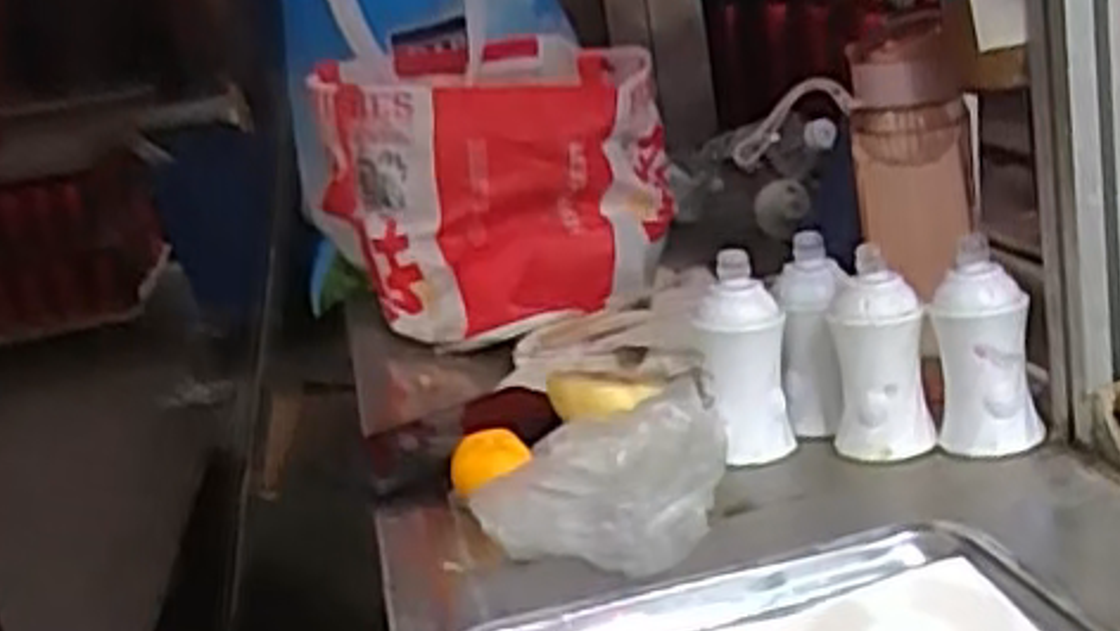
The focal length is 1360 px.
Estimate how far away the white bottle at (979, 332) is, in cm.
76.9
